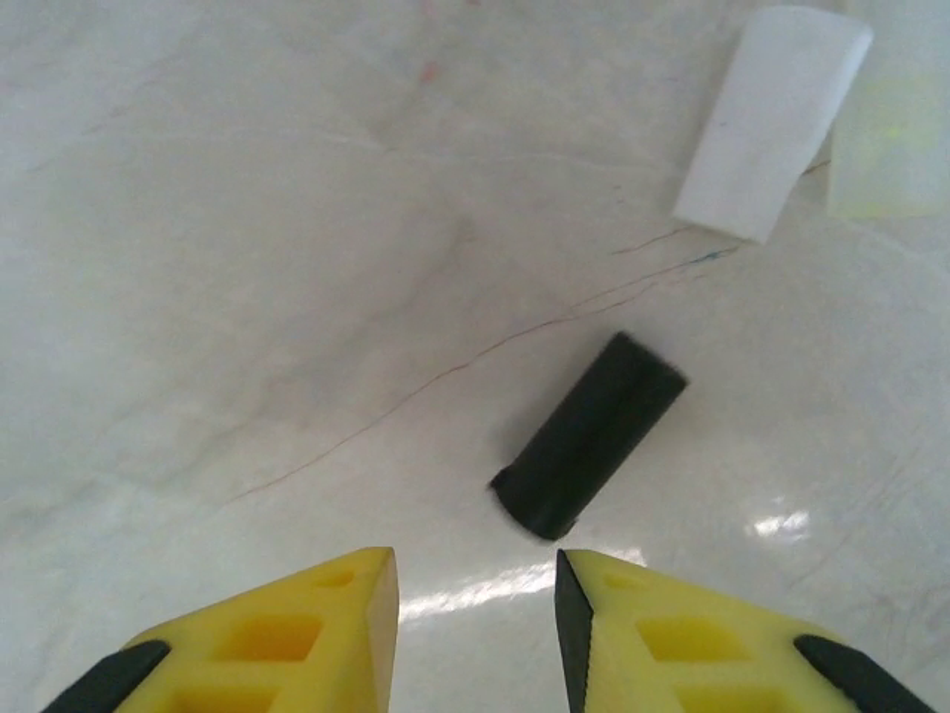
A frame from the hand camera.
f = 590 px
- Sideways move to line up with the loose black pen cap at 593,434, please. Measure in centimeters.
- right: 2.0 centimeters
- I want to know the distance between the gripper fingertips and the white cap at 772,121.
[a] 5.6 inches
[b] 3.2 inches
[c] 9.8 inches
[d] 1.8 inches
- b
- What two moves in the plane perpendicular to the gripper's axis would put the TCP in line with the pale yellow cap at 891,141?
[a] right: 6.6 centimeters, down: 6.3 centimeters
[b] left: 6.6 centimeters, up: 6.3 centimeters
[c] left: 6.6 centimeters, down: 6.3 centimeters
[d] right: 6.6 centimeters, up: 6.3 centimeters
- d
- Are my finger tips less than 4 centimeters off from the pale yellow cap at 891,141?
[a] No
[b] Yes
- a
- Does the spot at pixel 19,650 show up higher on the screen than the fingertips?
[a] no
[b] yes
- a
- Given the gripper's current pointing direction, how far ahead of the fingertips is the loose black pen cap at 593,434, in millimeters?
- 16 millimeters
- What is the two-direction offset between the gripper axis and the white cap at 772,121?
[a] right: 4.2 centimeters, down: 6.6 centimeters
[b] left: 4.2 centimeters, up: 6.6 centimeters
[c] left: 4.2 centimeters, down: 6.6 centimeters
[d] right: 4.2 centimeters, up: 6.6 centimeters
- d
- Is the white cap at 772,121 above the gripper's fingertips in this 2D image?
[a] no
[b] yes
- b
